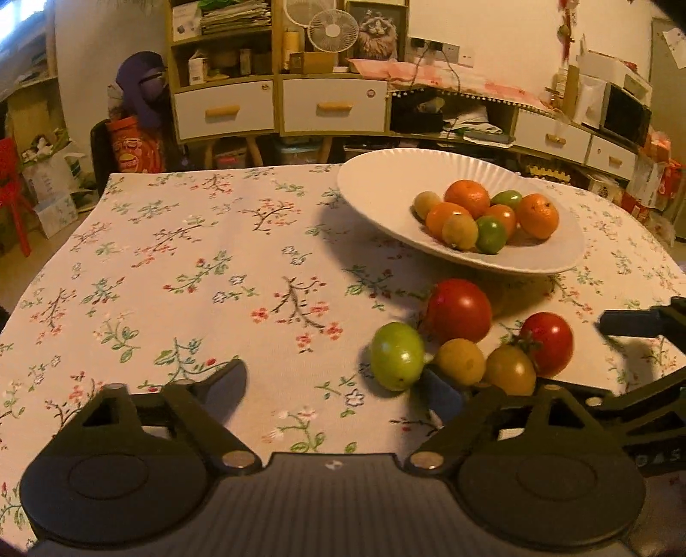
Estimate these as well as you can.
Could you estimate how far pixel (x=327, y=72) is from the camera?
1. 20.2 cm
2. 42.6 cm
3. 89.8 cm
3. 89.8 cm
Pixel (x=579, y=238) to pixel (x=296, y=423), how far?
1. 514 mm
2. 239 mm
2. 239 mm
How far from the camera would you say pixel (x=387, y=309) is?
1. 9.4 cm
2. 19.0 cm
2. 19.0 cm
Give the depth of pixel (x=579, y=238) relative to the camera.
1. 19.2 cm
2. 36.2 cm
1. 19.2 cm
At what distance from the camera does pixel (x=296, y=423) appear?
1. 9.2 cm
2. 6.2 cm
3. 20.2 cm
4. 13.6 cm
4. 13.6 cm
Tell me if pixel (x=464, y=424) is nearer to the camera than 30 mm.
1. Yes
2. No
2. No
